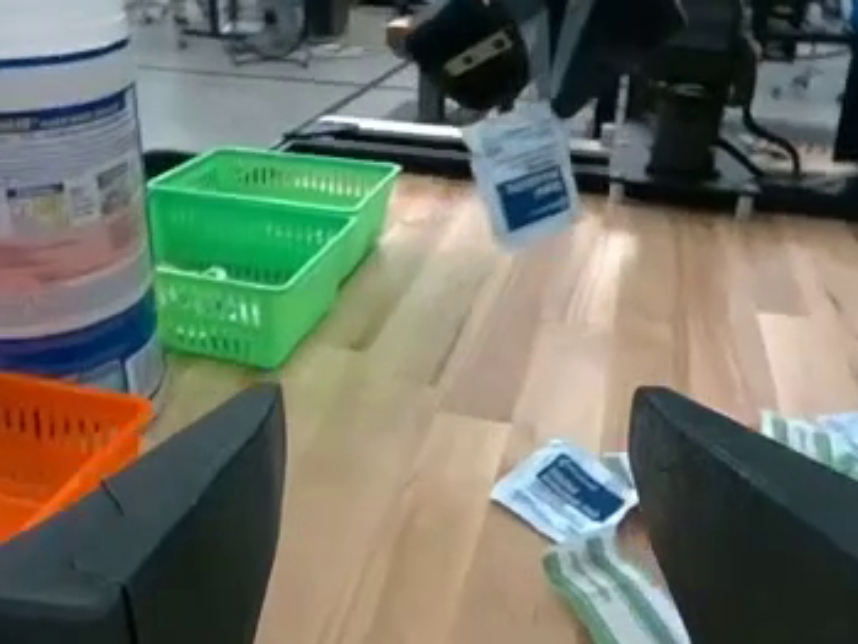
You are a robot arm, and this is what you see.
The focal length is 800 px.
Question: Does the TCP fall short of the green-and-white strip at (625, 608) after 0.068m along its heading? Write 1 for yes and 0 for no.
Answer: 1

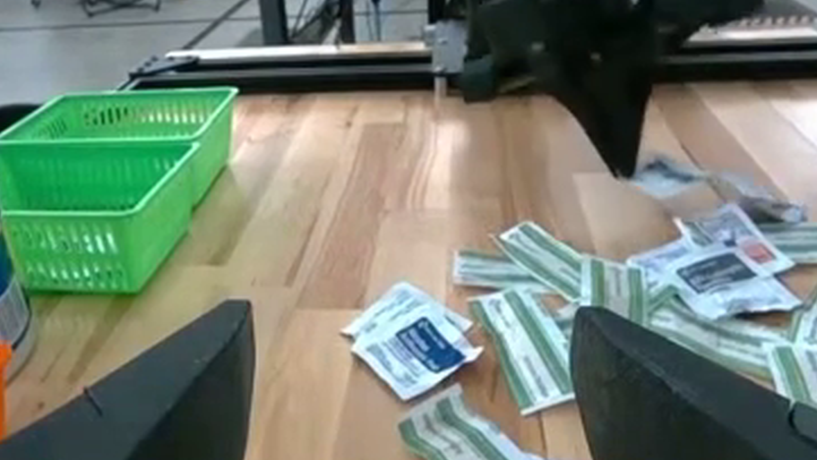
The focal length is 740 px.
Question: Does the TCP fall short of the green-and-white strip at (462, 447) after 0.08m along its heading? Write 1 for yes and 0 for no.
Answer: 1

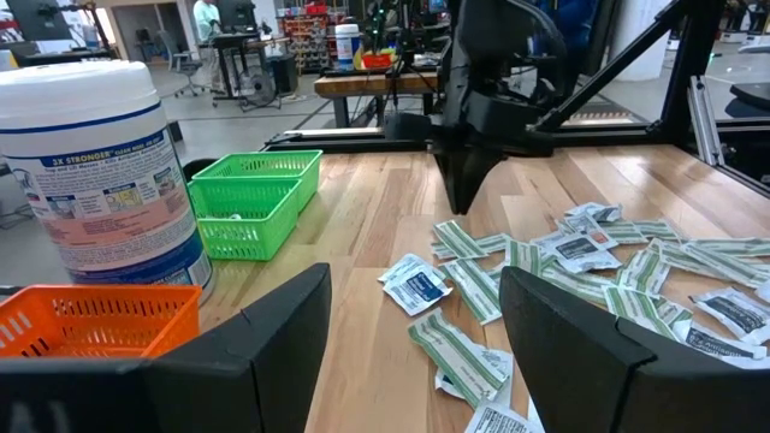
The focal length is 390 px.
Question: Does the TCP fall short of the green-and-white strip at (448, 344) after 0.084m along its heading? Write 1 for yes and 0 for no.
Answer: 1

